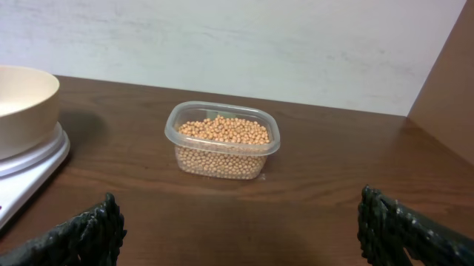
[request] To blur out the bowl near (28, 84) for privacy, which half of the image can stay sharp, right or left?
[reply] Right
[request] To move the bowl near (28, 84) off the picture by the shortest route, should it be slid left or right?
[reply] Left
